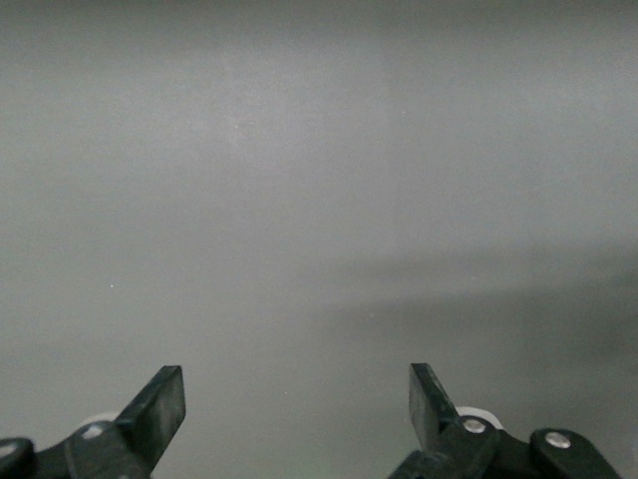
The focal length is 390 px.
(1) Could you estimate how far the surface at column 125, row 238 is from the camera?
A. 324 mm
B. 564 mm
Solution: B.
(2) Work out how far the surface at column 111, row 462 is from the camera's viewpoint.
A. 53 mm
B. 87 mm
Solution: B.
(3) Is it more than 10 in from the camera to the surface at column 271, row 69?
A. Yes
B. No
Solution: A.
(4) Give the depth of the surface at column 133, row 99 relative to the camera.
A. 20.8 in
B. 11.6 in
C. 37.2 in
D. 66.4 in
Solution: A.
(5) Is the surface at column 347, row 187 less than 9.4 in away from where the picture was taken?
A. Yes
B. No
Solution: B.
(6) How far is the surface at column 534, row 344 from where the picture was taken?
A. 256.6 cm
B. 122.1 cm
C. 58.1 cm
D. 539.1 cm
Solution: C.
